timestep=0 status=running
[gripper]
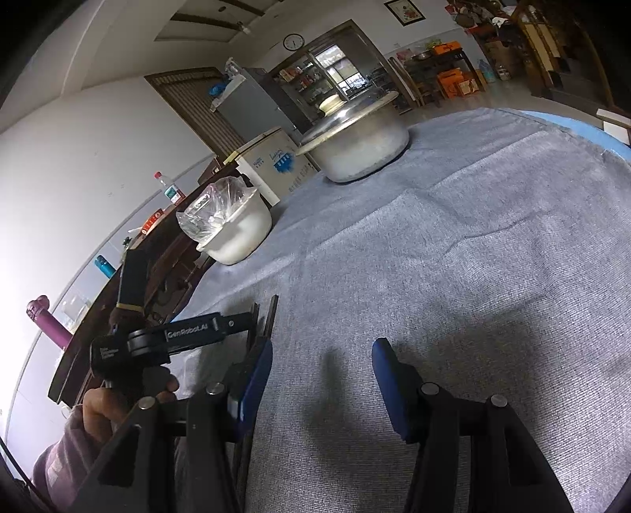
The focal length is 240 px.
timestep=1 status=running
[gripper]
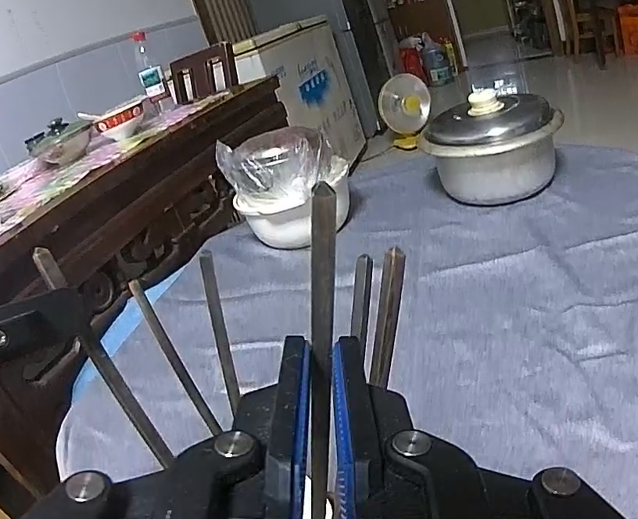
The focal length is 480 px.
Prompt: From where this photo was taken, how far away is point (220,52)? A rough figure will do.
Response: around 152 centimetres

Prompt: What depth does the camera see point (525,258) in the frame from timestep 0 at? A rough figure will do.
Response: around 11 centimetres

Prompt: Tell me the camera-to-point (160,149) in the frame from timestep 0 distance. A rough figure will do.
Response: around 162 centimetres

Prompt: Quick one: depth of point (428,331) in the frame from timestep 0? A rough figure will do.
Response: around 14 centimetres

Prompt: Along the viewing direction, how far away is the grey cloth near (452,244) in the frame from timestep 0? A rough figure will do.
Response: around 17 centimetres

